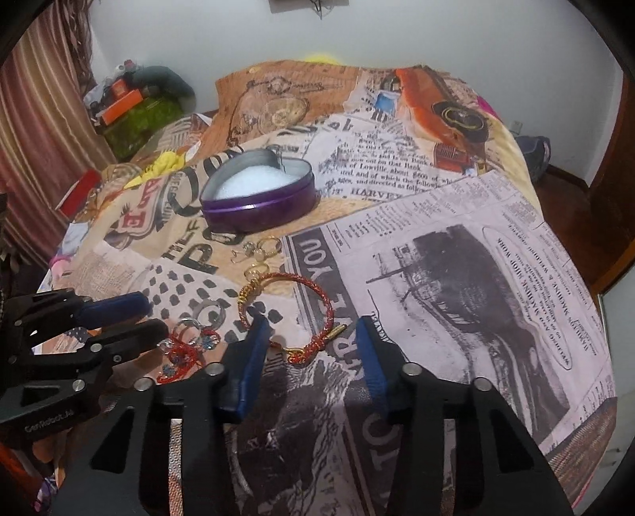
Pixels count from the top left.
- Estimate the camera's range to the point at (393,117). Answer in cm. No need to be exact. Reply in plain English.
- The camera is 36 cm from the point at (393,117).
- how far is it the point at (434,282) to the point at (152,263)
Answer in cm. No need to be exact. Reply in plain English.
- Roughly 23 cm.
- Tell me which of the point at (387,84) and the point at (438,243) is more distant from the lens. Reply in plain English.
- The point at (387,84), I'd say.
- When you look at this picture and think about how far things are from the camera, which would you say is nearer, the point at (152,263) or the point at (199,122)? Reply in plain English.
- The point at (152,263), it seems.
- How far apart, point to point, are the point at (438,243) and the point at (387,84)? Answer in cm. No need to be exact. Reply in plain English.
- I'd say 63 cm.
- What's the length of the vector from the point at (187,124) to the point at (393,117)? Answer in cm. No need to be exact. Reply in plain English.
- Estimated: 91 cm.
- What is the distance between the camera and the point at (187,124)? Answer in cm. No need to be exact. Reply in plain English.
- 85 cm from the camera.
